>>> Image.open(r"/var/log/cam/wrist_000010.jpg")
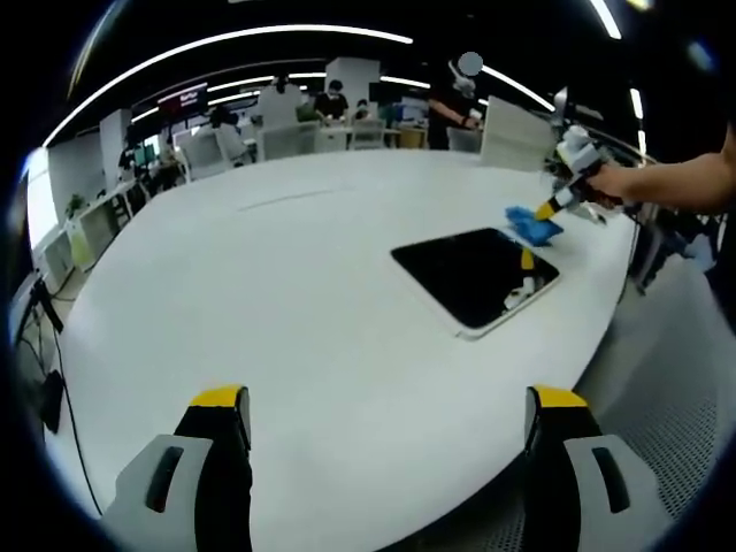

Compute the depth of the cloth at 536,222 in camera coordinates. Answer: Around 38.6 centimeters.
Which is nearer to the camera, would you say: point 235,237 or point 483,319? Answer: Point 483,319.
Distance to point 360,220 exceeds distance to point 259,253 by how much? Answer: Around 9.5 centimeters.
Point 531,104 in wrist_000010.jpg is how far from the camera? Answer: Around 409.7 centimeters.
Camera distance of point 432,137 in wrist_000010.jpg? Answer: Around 151.0 centimeters.
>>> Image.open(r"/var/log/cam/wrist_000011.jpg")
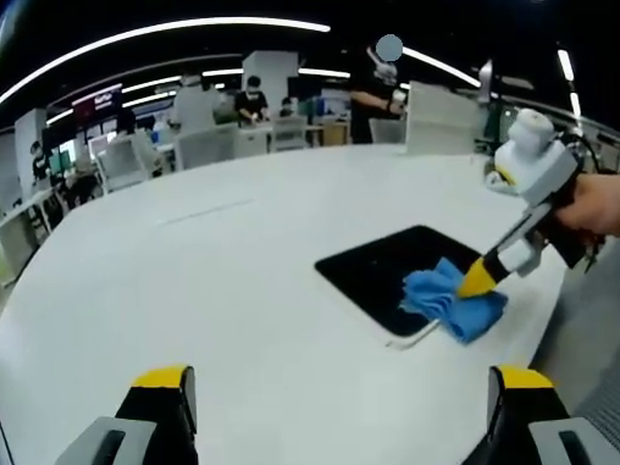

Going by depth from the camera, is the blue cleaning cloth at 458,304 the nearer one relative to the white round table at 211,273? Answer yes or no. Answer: Yes.
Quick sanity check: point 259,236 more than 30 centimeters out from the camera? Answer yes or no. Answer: Yes.
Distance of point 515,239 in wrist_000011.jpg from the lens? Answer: Around 17.5 centimeters.
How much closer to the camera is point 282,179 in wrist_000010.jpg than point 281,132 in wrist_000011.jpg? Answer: 250.9 centimeters.
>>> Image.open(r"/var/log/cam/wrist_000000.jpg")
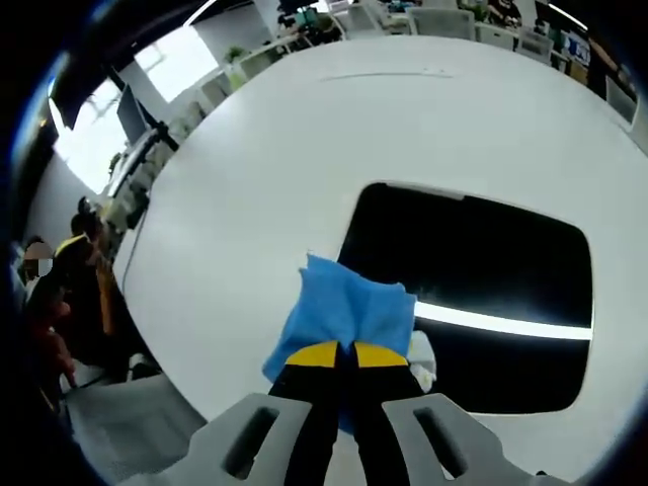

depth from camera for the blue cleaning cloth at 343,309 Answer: Around 11.8 centimeters.
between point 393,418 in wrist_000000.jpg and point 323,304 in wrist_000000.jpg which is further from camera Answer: Point 323,304 in wrist_000000.jpg.
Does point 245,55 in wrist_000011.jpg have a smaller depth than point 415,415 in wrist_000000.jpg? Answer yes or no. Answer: No.
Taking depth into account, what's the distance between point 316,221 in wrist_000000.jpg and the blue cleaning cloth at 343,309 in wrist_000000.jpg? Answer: Around 9.3 centimeters.
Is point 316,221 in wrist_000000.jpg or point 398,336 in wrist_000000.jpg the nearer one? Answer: Point 398,336 in wrist_000000.jpg.
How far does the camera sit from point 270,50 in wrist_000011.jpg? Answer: Around 461.8 centimeters.
